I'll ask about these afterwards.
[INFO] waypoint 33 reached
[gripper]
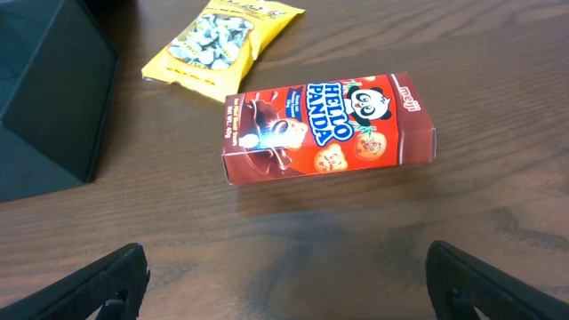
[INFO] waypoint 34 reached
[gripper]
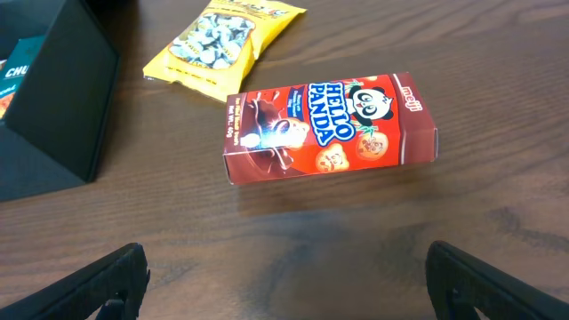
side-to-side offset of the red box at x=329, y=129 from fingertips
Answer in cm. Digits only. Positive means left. -3.1
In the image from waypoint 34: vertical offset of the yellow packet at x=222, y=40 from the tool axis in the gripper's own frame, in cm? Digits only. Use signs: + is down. -5.9
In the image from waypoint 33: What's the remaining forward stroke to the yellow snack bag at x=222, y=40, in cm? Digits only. 24.2
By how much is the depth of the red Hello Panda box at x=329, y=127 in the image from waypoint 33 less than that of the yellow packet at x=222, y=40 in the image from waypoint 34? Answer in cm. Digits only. 9.8
